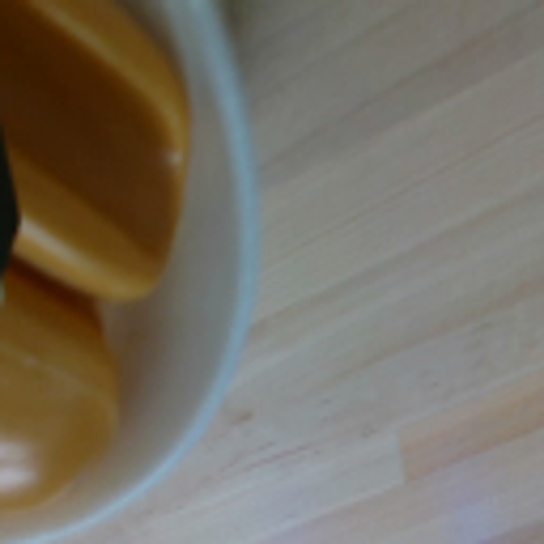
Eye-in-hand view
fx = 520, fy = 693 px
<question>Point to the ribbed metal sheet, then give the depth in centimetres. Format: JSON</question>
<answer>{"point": null, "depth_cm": null}</answer>
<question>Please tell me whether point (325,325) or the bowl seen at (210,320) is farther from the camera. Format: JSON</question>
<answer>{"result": "point (325,325)"}</answer>
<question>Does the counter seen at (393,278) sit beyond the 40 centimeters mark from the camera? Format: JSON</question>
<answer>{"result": false}</answer>
